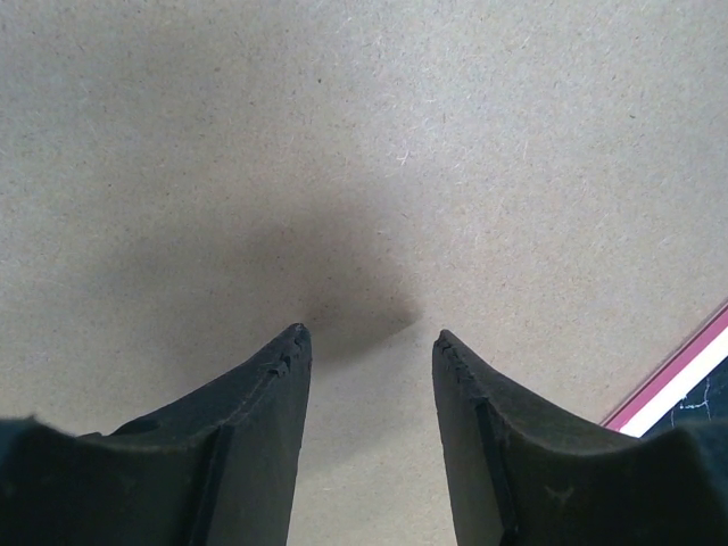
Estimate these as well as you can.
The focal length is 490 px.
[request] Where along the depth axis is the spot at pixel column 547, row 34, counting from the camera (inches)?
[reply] 5.1 inches
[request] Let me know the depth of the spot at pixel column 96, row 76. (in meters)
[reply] 0.112 meters
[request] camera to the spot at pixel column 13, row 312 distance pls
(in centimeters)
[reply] 13.1 centimeters
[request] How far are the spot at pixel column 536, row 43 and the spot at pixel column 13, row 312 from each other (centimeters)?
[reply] 15.6 centimeters
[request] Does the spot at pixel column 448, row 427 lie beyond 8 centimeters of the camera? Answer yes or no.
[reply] yes
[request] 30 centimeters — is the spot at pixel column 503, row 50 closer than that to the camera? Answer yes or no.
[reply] yes
